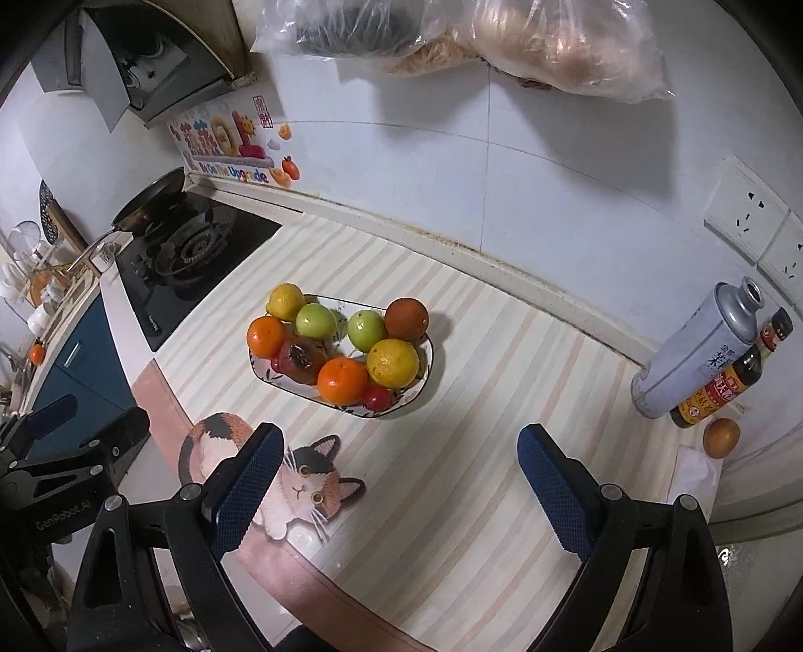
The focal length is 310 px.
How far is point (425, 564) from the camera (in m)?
0.284
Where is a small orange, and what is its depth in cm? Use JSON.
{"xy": [344, 376], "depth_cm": 35.8}
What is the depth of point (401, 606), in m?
0.257
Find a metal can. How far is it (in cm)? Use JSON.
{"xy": [656, 385], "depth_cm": 29.4}
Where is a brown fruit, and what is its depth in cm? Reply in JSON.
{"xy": [405, 318], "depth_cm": 37.5}
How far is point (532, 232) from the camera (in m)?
0.367
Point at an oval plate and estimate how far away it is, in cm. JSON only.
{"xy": [341, 345], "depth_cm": 44.3}
